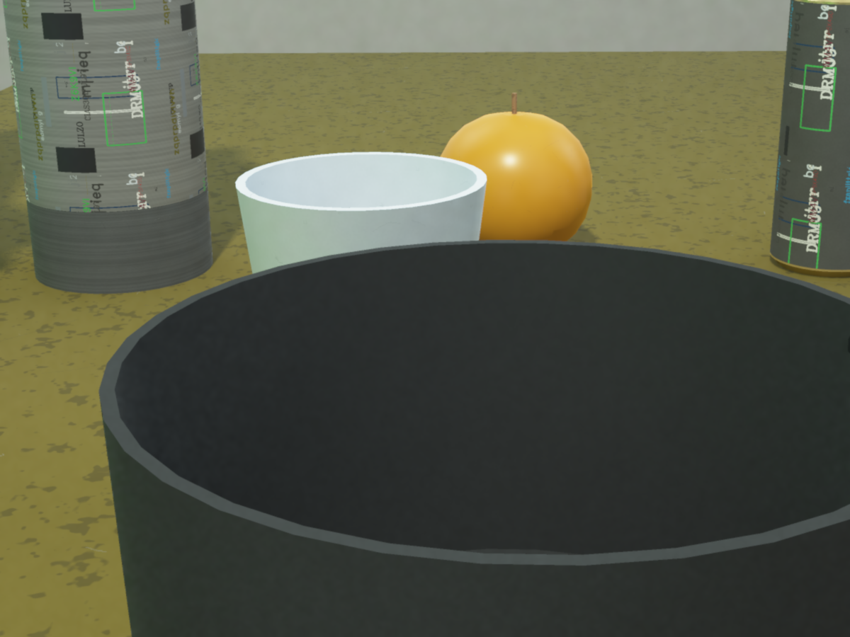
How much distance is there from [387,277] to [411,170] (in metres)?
0.108

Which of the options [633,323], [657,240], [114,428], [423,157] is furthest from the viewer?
[657,240]

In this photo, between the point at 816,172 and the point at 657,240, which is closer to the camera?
the point at 816,172

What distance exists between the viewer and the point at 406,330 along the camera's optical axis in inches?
13.58

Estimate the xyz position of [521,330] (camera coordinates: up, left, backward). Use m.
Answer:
(-0.003, -0.026, -0.349)

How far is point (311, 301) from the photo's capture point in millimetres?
329

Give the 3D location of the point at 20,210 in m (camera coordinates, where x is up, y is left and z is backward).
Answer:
(0.064, 0.239, -0.758)

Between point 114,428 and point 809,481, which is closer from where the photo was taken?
point 114,428

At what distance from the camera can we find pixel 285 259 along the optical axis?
1.260 feet

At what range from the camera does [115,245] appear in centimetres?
60.1

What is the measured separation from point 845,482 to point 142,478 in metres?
0.167

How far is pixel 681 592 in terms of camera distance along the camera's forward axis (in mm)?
188

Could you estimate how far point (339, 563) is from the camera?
19.2cm

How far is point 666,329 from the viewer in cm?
33.6

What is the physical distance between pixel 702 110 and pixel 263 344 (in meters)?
0.783

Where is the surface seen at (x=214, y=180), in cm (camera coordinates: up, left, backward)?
(8.9, 13.6, -82.7)

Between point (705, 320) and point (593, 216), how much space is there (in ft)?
1.338

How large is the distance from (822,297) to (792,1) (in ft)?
1.115

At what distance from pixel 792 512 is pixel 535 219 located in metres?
0.314

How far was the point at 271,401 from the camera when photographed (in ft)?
1.075

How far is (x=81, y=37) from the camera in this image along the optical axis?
56.8 cm

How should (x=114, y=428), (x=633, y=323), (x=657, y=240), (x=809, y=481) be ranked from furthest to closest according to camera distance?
(x=657, y=240) → (x=633, y=323) → (x=809, y=481) → (x=114, y=428)
